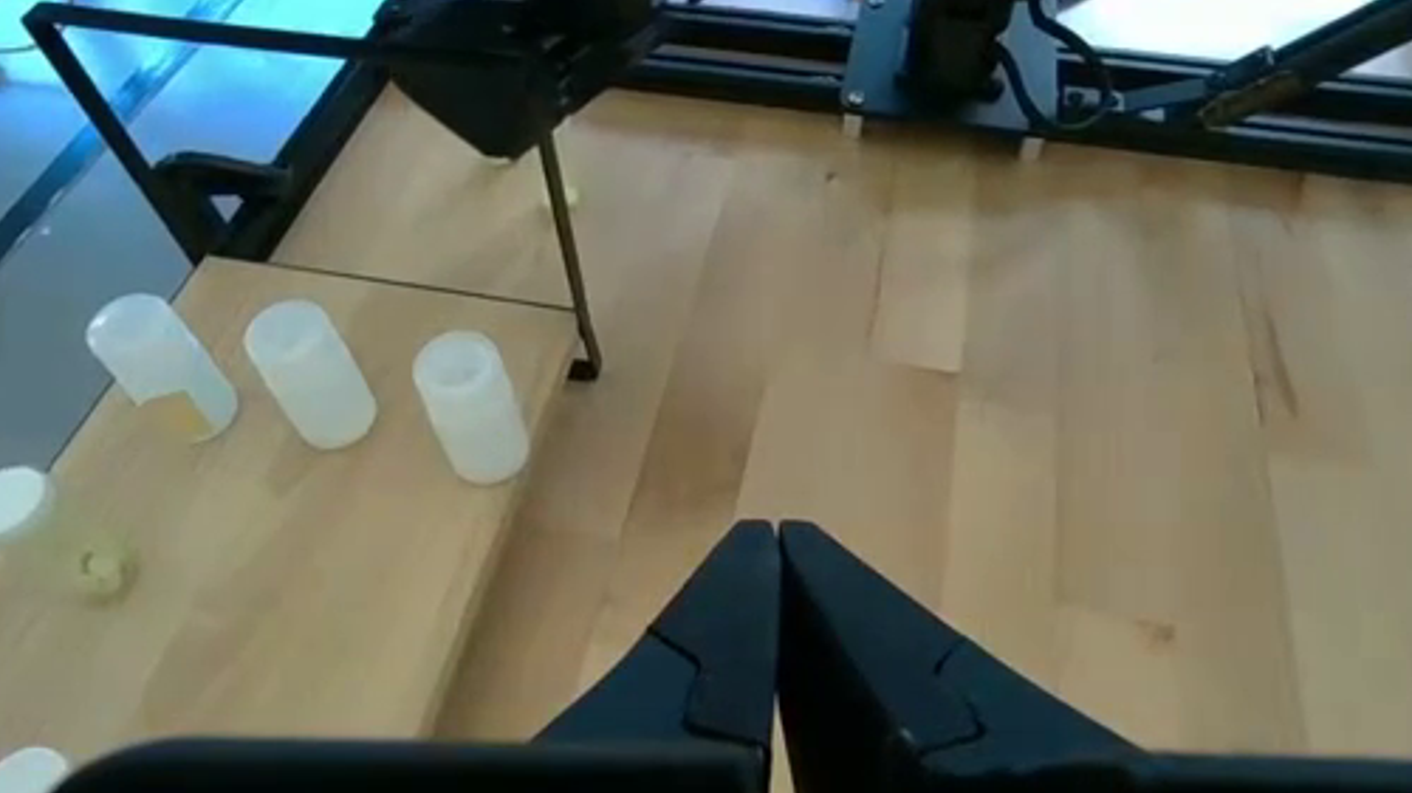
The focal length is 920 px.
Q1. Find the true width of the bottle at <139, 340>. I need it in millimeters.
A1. 33 mm

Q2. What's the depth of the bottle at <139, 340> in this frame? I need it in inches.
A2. 13.5 in

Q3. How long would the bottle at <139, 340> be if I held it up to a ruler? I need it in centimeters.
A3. 6.5 cm

